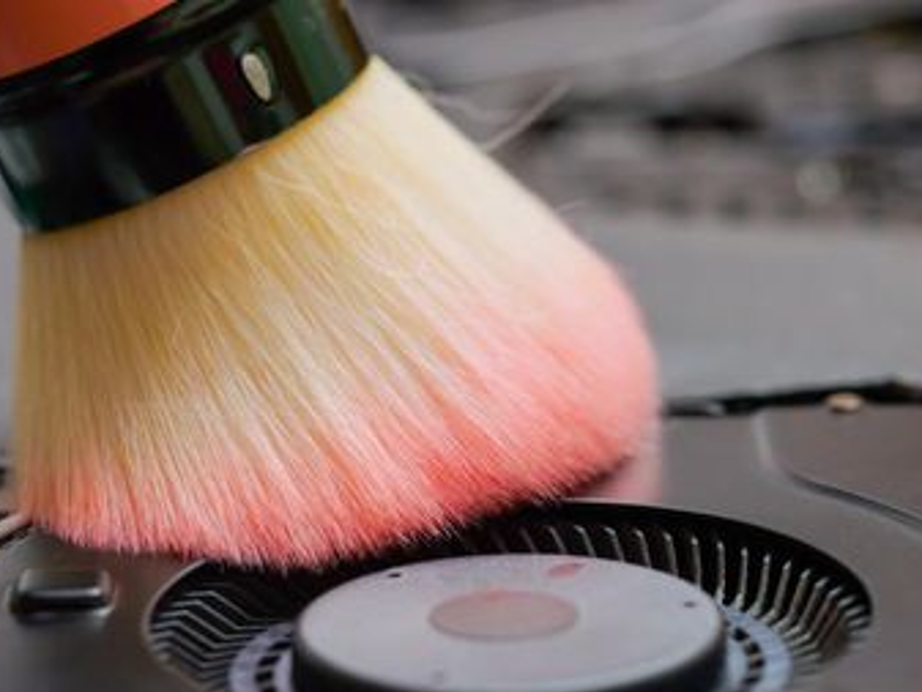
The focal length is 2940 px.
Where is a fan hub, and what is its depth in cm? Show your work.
Pixel: (510, 638)
Edges: (296, 644), (723, 638)
Size in the image = √((723 - 296)² + (644 - 638)²) = 427 px
Actual size ≈ 2.2 cm
Distance = focal length × actual size / size in the image = 2940 × 2.2 / 427 = 15.1 cm
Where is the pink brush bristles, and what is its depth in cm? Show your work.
Pixel: (324, 348)
Edges: (23, 397), (630, 299)
Size in the image = √((630 - 23)² + (397 - 299)²) = 615 px
Actual size ≈ 3.5 cm
Distance = focal length × actual size / size in the image = 2940 × 3.5 / 615 = 16.7 cm
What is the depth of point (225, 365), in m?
0.167
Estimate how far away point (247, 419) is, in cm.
16.6
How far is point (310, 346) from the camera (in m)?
0.167
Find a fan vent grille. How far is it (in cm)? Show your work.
Pixel: (690, 548)
Edges: (154, 619), (854, 581)
Size in the image = √((854 - 154)² + (619 - 581)²) = 701 px
Actual size ≈ 3.9 cm
Distance = focal length × actual size / size in the image = 2940 × 3.9 / 701 = 16.4 cm
